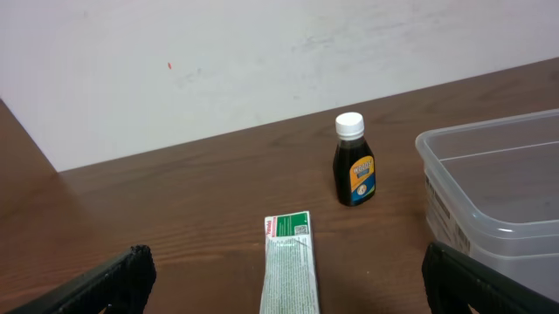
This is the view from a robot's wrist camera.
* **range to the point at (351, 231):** 31.7cm
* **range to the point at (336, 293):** 25.9cm
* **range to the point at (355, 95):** 60.1cm
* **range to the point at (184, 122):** 61.4cm
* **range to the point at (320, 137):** 52.1cm
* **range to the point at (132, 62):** 54.8cm
